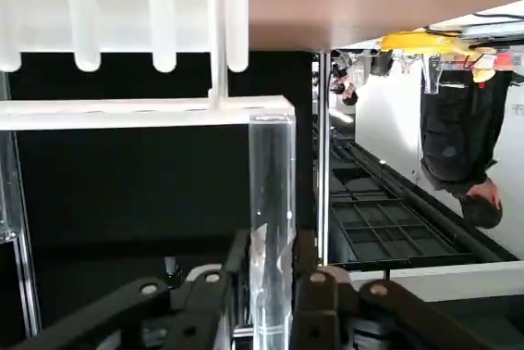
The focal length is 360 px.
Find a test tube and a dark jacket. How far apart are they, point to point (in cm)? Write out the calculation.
Test tube: pixel (272, 132), depth ≈ 13.3 cm
Dark jacket: pixel (461, 118), depth ≈ 135.9 cm
Gap in the image plane ≈ 64.2 cm
Depth gap = 135.9 − 13.3 = 122.6 cm
Distance = √(gap in the image plane² + depth gap²) = √(64.2² + 122.6²) = 138.4 cm
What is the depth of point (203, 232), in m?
1.447
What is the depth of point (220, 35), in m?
0.162
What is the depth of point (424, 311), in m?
0.092
